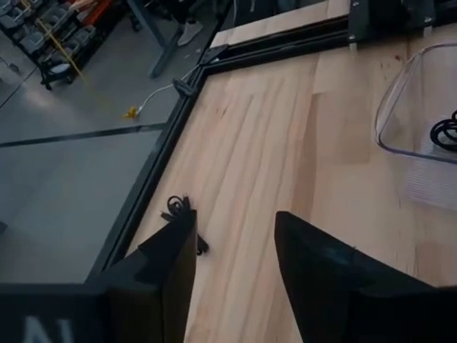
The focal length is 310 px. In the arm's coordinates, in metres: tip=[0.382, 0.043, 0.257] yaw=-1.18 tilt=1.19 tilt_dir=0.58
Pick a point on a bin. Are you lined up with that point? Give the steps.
Bin: pixel (440, 106)
Where the gripper would land, going straight down: below the image
Offset right in the image: about 0.207 m
Offset up in the image: about 0.286 m
Image right, in the arm's axes = (cos(yaw), sin(yaw)) = (cos(-1.18), sin(-1.18)) = (0.381, -0.925)
Image up, in the arm's axes = (-sin(yaw), cos(yaw)) = (0.925, 0.381)
Move = offset right * image right + offset up * image up = 0.207 * (0.381, -0.925) + 0.286 * (0.925, 0.381) = (0.343, -0.083) m
Target = tip + move = (0.382, 0.043) + (0.343, -0.083) = (0.725, -0.040) m
Length of the move = sqrt(0.343^2 + (-0.083)^2) = 0.353 m
Lined up (within 0.02 m)? 0.353 >= 0.02, so no
